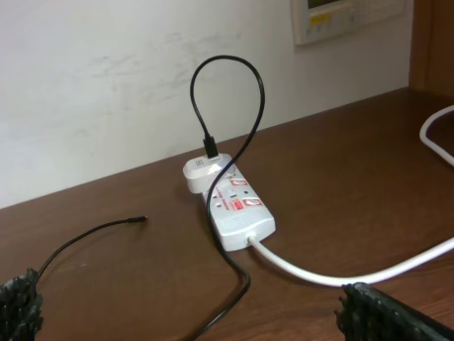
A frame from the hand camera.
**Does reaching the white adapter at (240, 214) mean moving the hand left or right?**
From the hand's current position, the white adapter at (240, 214) is to the right.

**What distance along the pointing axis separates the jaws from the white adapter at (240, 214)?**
In the pointing direction, the distance still to close between the jaws and the white adapter at (240, 214) is 9.9in.

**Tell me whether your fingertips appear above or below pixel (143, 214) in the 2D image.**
In the 2D image, the fingertips are below pixel (143, 214).

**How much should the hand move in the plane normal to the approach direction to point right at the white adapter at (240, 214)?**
To center the white adapter at (240, 214) on the tool axis, the gripper moves 2.1in to the right and 4.8in down.

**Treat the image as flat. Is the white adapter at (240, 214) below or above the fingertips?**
The white adapter at (240, 214) appears above the fingertips in the image.

